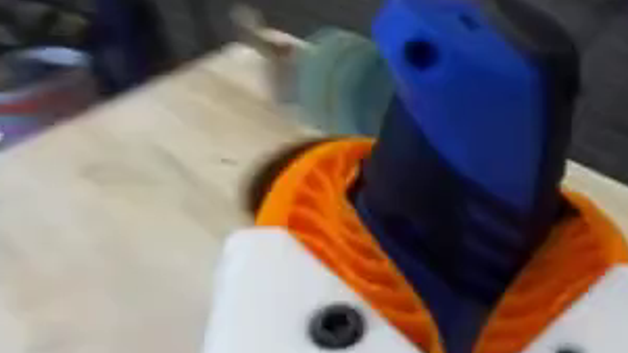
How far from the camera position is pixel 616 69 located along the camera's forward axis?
2.525 metres

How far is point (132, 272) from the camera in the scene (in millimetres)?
751

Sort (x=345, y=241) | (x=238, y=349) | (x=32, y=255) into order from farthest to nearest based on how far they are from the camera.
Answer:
(x=32, y=255), (x=345, y=241), (x=238, y=349)

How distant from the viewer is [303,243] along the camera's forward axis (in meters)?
0.164

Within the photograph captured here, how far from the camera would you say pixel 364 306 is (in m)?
0.146

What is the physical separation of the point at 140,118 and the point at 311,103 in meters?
0.279

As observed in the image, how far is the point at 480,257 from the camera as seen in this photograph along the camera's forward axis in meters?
0.168

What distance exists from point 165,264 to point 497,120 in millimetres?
625

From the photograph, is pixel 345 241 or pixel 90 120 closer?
pixel 345 241

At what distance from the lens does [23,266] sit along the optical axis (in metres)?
0.792

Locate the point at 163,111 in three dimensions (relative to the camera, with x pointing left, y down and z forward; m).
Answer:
(0.183, -0.082, 0.997)

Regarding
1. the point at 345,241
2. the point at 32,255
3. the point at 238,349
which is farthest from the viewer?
the point at 32,255

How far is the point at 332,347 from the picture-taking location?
0.139 metres

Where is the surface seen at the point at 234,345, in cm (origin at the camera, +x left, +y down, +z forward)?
(1.3, 3.0, 14.2)

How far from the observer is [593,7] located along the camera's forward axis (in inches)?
116.01

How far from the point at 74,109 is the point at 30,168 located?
1.109 feet

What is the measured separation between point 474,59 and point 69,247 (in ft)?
2.307

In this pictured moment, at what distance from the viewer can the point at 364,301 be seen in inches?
5.80

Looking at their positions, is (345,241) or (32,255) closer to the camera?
(345,241)

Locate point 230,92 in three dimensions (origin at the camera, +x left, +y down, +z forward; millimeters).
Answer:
(104, -109, 1010)

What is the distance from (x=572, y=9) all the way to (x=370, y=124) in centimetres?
248.8

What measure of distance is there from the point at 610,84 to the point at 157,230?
80.75 inches
